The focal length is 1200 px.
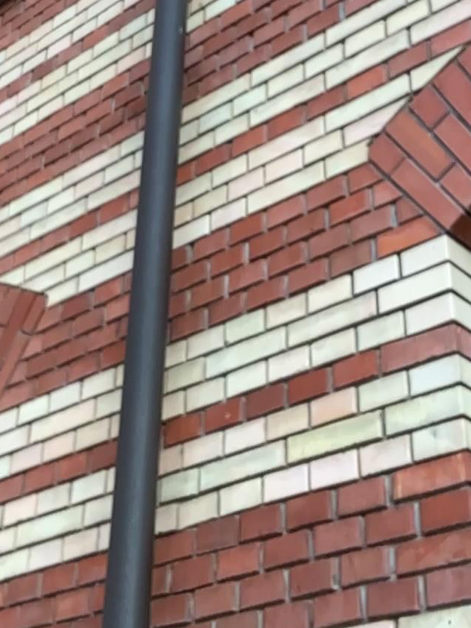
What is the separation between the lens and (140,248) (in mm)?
3181

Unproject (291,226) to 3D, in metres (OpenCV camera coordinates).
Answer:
(0.14, -0.21, 2.92)

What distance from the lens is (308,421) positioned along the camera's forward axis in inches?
103

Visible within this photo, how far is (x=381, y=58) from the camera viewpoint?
2.91m

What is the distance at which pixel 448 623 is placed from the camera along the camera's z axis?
2.24 m

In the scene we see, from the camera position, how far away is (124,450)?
3.00 metres

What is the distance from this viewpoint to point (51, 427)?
3241 mm

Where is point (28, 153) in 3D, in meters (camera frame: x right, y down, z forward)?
(-0.68, -0.53, 3.91)

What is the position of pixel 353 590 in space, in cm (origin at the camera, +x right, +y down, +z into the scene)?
(23, 53, 238)

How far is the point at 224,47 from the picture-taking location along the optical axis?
3.34 m

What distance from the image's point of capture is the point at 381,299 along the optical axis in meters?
2.61

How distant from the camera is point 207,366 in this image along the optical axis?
293cm
